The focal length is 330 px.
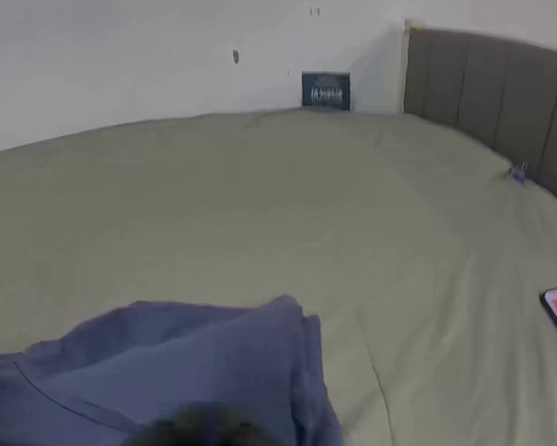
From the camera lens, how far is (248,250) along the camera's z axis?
1.232ft

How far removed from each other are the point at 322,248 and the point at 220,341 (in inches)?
8.64

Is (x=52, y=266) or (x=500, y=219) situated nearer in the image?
(x=52, y=266)

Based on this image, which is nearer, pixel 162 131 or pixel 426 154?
pixel 426 154

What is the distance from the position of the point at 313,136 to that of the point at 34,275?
2.087ft

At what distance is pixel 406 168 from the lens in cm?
59.5

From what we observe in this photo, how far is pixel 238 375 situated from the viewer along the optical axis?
0.175 meters

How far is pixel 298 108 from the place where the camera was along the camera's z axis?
3.550 feet

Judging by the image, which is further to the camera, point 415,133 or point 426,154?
point 415,133

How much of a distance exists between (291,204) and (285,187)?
0.056 m

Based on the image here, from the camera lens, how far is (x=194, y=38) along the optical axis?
94.4cm

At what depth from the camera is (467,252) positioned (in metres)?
0.386

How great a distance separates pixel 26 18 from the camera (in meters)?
0.743

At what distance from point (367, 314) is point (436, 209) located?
0.834 feet

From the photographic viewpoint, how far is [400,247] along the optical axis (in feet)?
1.289

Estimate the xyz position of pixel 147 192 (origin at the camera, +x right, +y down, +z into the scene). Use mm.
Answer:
(-208, -51, 496)

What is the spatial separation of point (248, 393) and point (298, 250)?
225mm

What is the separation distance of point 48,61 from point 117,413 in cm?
117.5

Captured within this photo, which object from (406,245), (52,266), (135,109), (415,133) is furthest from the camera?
(135,109)

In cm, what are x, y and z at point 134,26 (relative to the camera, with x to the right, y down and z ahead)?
(-42.5, -65.0, 87.4)

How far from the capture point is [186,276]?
329 millimetres

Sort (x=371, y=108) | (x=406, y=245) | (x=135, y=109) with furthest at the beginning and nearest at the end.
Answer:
(x=371, y=108)
(x=135, y=109)
(x=406, y=245)

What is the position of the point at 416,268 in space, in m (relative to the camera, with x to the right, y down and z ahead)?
(0.162, 0.048, 0.361)
